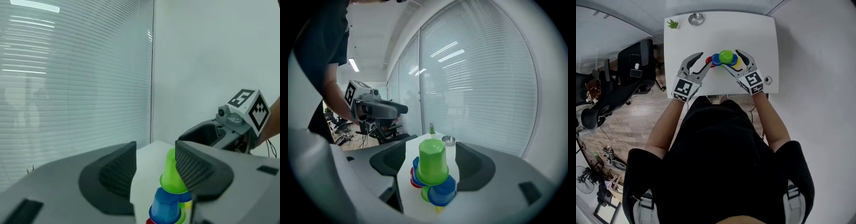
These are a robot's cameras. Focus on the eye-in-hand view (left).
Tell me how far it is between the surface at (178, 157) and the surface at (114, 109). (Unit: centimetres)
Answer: 49.3 centimetres
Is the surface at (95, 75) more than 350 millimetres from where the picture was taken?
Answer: yes
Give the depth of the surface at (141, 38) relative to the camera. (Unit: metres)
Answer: 0.590 metres
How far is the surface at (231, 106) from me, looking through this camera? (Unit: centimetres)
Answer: 16.3 centimetres
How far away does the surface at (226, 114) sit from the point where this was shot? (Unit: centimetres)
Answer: 17.2 centimetres
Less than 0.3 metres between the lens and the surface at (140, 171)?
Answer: no
